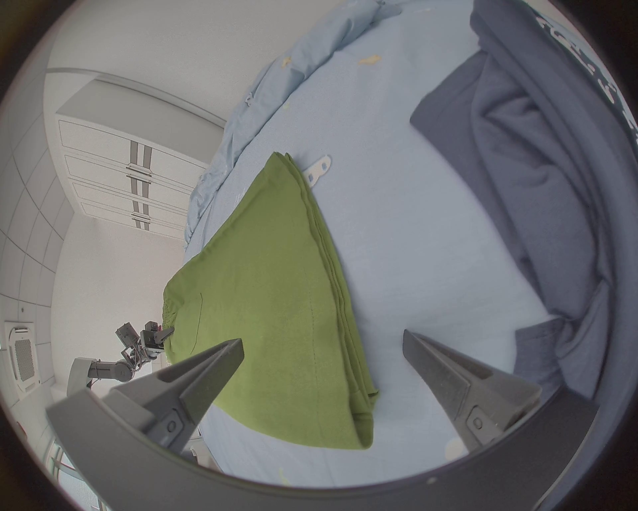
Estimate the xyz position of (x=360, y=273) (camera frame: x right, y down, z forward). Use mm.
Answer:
(28, 12, 112)

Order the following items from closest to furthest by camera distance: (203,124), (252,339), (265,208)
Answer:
(252,339)
(265,208)
(203,124)

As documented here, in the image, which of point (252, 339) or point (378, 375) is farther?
point (252, 339)

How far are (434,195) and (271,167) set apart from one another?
17.2cm

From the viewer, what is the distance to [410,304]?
0.281 ft

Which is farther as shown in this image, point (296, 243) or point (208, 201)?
point (208, 201)

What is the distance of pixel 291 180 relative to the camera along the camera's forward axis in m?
0.176

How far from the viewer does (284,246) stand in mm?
159

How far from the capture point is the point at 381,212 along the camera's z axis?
0.110 metres

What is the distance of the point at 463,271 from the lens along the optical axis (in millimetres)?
70

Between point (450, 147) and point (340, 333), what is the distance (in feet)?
0.446

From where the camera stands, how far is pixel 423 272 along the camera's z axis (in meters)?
0.085

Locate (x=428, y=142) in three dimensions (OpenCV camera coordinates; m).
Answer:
(0.076, -0.078, 0.093)

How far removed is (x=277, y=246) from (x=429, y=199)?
133 mm

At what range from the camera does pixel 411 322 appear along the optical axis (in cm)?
8.3

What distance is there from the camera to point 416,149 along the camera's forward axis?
0.324 feet

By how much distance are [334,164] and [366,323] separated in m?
0.140

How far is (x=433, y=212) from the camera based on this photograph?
0.285ft

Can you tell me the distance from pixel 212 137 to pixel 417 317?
1.714 m

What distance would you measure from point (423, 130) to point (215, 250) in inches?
12.87

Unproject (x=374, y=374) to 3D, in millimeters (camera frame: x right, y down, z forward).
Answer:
(34, 70, 88)

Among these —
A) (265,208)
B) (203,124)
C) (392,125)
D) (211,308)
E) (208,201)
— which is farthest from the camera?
(203,124)
